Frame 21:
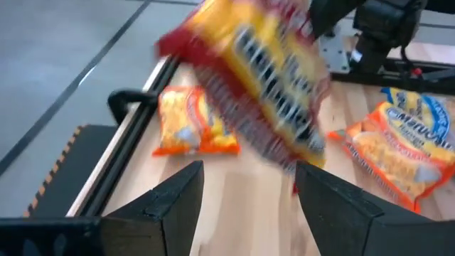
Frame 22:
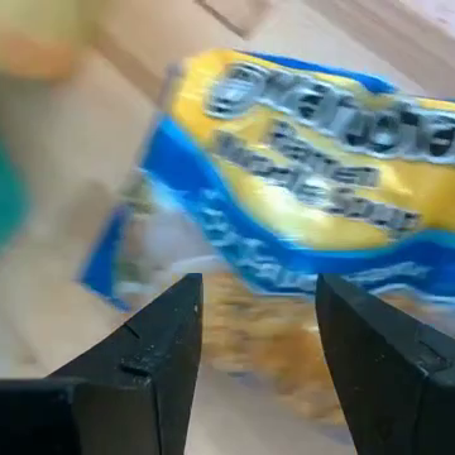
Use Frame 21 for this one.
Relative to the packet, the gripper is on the left.
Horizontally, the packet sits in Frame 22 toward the right.
